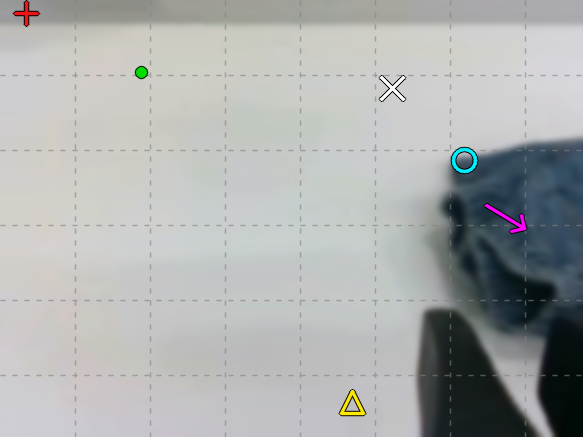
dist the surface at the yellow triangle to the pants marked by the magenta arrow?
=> I'd say 22.3 cm.
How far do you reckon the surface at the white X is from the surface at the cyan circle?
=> It's about 12.3 cm.
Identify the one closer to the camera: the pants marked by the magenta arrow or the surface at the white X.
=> the pants marked by the magenta arrow
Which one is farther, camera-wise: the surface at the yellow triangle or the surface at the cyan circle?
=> The surface at the cyan circle, I'd say.
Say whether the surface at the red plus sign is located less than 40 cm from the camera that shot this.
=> no
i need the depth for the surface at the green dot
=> Roughly 62.8 cm.
